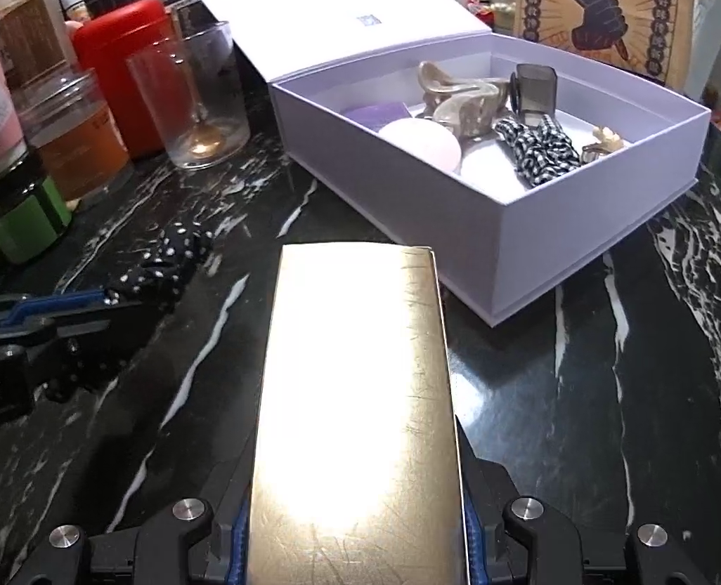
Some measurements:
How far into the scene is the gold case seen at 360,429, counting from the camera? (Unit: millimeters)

89 mm

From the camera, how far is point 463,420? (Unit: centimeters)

14.7 cm

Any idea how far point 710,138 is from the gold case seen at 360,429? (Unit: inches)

16.8 in

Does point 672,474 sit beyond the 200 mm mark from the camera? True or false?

false

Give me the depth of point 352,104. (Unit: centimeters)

32.0 cm

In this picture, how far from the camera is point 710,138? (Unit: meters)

0.290 m

